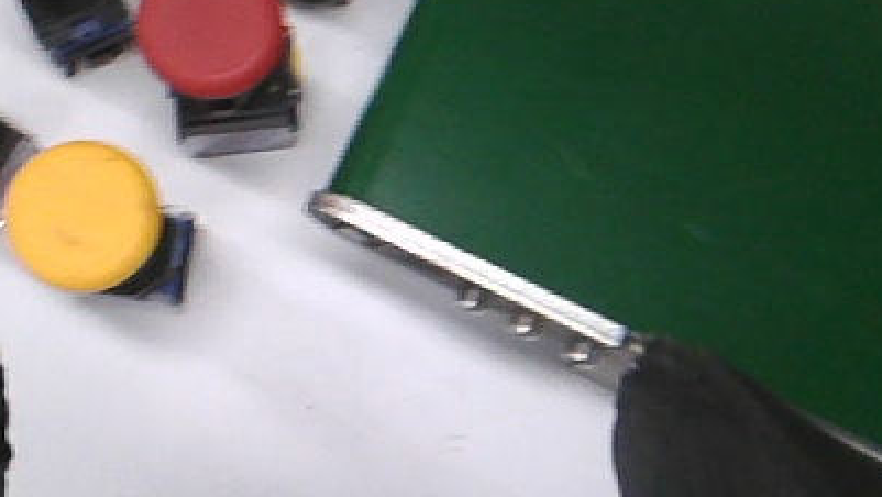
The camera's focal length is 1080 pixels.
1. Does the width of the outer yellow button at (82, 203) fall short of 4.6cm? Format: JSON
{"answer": true}
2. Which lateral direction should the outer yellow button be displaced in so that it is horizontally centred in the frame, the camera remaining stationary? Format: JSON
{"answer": "right"}
